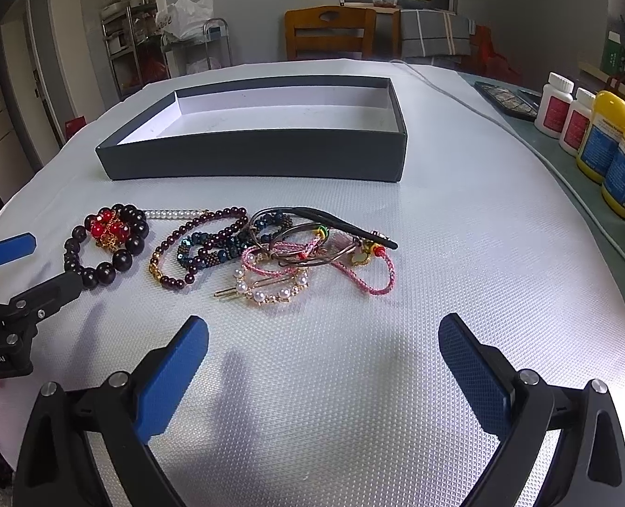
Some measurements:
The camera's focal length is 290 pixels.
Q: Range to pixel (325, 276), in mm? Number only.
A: 152
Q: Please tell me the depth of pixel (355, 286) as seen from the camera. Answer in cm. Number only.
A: 14.7
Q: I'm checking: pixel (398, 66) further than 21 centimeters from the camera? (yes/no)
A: yes
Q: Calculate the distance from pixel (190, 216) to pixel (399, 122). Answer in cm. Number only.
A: 17.3
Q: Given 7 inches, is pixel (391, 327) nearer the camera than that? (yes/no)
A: yes
